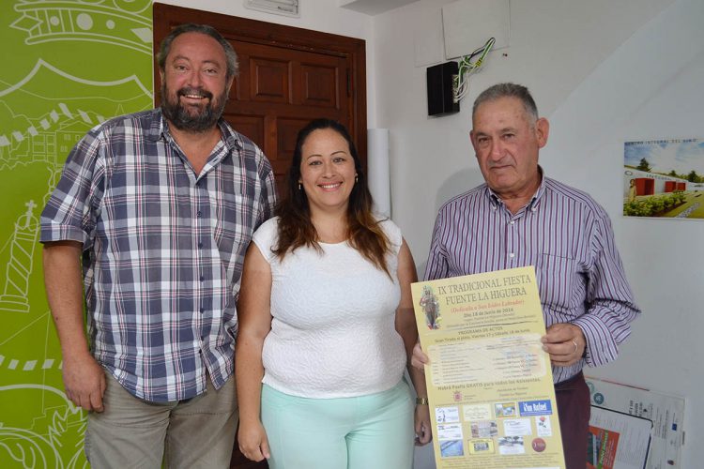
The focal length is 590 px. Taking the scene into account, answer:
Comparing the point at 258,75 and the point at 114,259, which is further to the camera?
the point at 258,75

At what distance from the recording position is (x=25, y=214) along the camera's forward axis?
7.82 feet

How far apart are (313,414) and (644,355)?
57.0 inches

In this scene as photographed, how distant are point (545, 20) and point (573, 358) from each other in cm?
176

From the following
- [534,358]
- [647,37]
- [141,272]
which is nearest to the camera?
[534,358]

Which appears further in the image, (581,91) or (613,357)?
(581,91)

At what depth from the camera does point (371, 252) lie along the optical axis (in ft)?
5.53

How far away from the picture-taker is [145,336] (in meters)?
1.63

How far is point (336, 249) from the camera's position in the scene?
66.2 inches

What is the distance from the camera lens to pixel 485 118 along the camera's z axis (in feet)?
5.05

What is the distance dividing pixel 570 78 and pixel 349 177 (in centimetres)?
129

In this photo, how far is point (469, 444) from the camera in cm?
133

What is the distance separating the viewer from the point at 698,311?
7.06 feet

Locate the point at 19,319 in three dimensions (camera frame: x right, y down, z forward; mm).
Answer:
(-1350, 345, 2391)

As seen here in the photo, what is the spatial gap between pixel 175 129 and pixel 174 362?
2.22ft

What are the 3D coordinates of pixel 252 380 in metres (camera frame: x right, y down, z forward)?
(-0.28, 0.41, 1.67)

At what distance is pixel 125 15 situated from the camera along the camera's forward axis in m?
2.60

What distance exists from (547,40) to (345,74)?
123 centimetres

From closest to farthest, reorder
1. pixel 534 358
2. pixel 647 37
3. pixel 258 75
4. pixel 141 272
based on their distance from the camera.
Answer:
pixel 534 358 < pixel 141 272 < pixel 647 37 < pixel 258 75

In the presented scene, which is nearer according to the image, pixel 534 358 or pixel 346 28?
pixel 534 358

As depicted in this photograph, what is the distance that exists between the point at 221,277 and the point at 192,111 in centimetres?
49

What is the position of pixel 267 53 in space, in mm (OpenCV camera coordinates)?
(-445, -947, 3088)

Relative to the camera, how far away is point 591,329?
1.41 m
